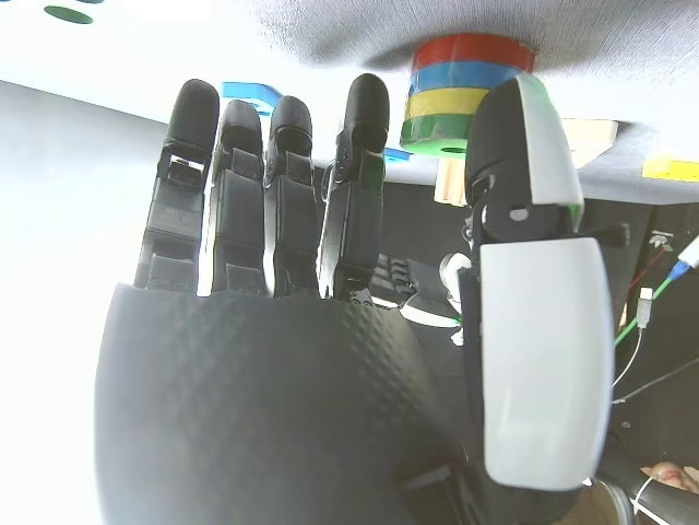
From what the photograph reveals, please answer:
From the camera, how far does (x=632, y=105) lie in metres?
0.162

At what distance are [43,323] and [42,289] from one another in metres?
0.032

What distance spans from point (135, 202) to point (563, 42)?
1.291 feet

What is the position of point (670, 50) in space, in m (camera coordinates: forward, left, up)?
(0.110, -0.099, 0.076)

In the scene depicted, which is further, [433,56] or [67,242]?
[67,242]

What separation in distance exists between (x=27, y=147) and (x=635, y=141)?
437 millimetres

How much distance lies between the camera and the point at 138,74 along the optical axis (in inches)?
7.57

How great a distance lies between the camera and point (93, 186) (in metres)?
0.326

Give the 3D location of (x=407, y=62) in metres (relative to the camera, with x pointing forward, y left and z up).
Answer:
(0.144, -0.019, 0.090)

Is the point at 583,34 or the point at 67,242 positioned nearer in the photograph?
the point at 583,34

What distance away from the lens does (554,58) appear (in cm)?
12.6

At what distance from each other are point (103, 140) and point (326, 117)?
22.0 cm

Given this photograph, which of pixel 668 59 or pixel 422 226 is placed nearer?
pixel 668 59

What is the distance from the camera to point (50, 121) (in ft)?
0.914

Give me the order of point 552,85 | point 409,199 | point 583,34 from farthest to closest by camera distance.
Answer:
point 409,199, point 552,85, point 583,34

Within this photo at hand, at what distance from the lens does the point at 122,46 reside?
0.152 meters

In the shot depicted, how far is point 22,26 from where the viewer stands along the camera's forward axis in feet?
0.443

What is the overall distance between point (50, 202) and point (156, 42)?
0.235 m

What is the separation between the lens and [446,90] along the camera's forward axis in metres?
0.119

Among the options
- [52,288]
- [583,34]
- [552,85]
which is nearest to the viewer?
[583,34]

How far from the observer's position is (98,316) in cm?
36.6

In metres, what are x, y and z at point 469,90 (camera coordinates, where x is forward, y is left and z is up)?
(0.117, -0.035, 0.065)

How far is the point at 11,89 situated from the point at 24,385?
0.246m
